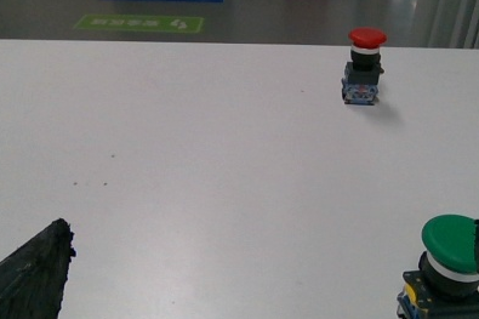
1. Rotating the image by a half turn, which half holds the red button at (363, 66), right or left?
left
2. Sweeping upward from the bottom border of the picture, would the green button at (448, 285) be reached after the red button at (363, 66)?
no
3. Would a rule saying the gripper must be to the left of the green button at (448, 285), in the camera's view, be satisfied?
yes
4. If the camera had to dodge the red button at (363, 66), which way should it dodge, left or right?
left
